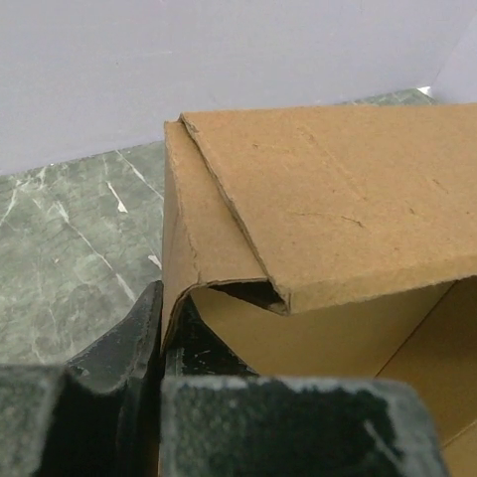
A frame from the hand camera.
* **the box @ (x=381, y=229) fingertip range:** 8 centimetres
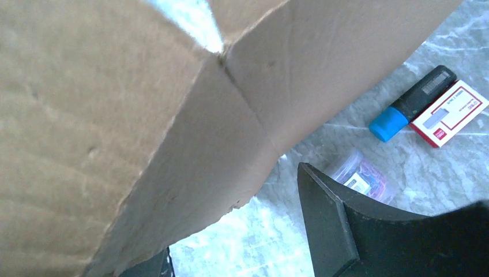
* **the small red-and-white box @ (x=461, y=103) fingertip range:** 26 centimetres
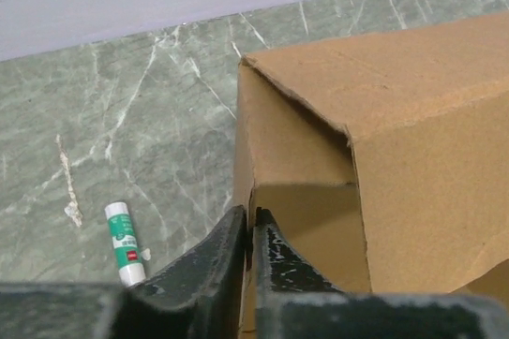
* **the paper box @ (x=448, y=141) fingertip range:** 7 centimetres
